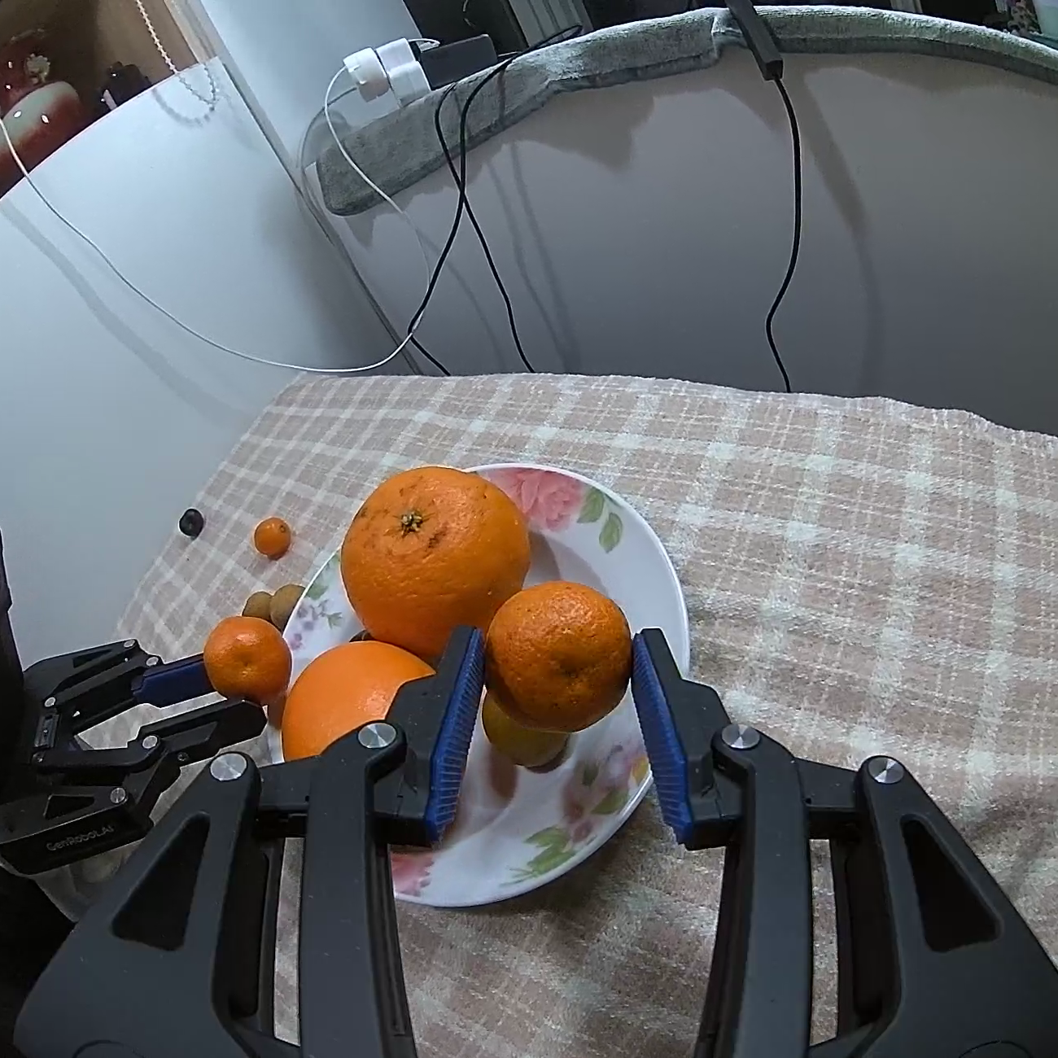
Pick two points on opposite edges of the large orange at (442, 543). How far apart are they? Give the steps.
Real size ~ 7.2 cm
Opposite edges: (368, 631), (493, 484)
Size in the image = sqrt((493 - 368)**2 + (631 - 484)**2) = 193 px
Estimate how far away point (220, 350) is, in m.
0.417
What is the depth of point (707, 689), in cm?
9.3
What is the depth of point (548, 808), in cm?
14.0
